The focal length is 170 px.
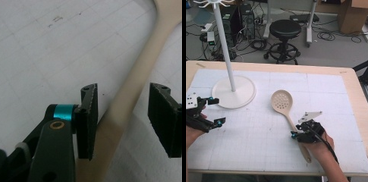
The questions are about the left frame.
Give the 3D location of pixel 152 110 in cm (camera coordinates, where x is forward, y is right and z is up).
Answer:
(9.0, 3.5, -1.1)

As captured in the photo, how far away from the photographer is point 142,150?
10.2cm

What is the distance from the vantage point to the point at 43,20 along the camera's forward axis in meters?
0.154

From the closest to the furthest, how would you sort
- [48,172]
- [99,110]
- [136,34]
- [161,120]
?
[48,172]
[161,120]
[99,110]
[136,34]

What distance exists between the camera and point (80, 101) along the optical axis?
119 millimetres

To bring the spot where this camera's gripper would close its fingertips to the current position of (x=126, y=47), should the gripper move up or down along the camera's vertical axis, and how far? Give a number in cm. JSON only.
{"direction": "up", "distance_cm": 4.2}

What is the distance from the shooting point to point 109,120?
0.313ft

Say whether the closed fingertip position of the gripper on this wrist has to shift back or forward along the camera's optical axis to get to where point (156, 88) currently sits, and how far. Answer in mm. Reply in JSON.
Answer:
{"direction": "back", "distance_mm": 26}

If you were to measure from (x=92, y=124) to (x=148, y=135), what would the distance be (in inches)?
1.90

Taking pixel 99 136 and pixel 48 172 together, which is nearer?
pixel 48 172

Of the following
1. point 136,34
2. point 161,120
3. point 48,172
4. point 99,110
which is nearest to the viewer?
point 48,172

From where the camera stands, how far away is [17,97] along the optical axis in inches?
5.02

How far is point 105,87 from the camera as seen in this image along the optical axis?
122 mm

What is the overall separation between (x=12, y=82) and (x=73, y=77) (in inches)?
1.85

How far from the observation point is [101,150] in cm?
9.1

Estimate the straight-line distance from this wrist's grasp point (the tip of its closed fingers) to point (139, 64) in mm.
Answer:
33

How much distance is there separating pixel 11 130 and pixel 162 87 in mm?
103

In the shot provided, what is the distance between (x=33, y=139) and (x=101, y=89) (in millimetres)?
65

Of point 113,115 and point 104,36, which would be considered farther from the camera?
point 104,36

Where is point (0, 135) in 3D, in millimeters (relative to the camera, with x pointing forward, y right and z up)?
(118, -61, -30)

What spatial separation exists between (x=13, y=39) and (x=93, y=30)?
69 mm

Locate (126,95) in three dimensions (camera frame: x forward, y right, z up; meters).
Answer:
(0.114, 0.025, -0.003)

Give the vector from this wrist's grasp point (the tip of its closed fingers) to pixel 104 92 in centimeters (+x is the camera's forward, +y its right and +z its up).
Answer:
(0.9, -1.0, 0.5)

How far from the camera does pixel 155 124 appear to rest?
3.34 inches

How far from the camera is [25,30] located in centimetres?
15.1

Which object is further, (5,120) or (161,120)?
(5,120)
